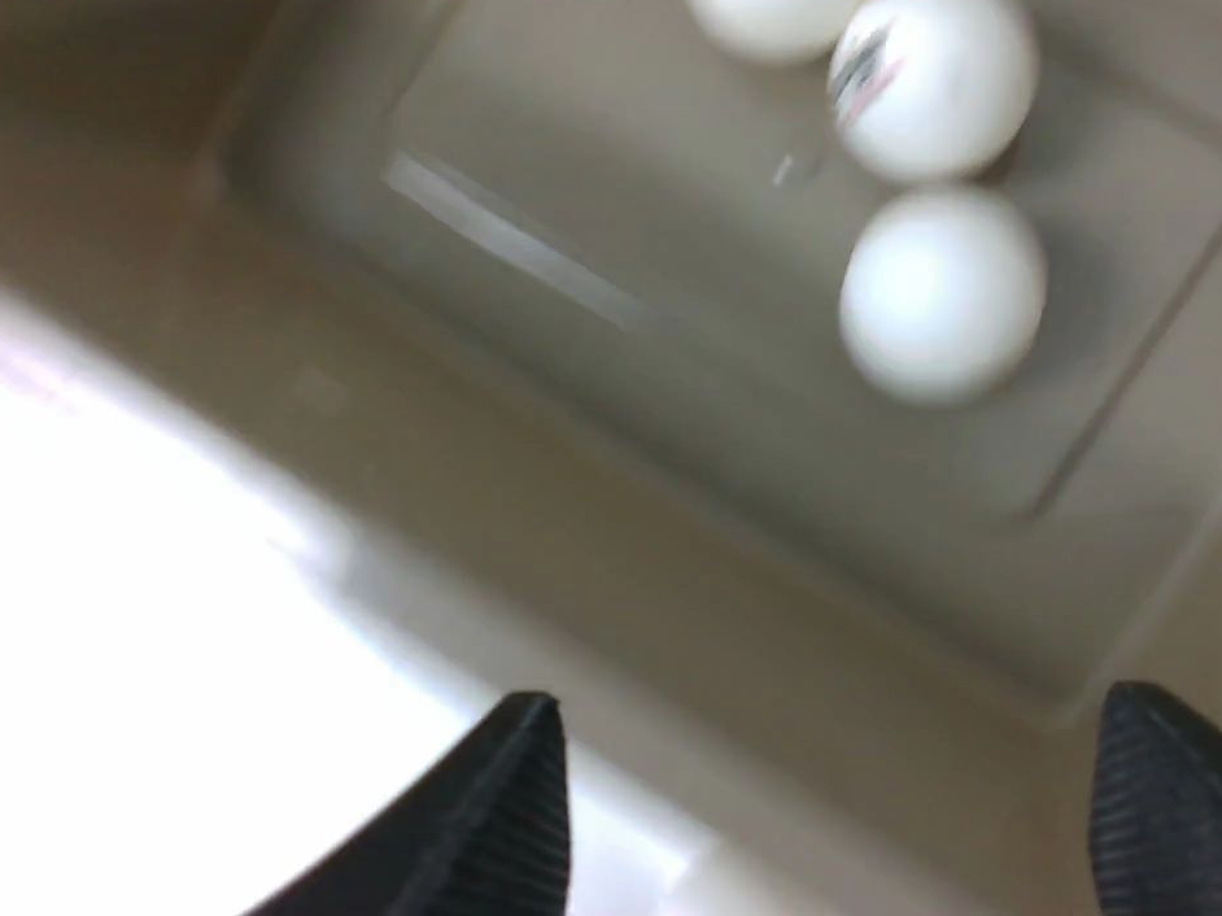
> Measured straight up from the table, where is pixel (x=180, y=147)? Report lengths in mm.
Around 17 mm.
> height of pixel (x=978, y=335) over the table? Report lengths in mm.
Around 33 mm.
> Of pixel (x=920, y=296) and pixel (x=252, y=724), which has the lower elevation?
Pixel (x=252, y=724).
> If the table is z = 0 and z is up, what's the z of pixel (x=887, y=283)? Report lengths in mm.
Around 33 mm.
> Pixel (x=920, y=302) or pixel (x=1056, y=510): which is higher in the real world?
Pixel (x=920, y=302).
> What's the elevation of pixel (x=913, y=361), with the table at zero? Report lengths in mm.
Around 31 mm.
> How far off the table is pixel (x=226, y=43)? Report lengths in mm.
Around 15 mm.
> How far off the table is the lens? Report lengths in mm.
Around 267 mm.
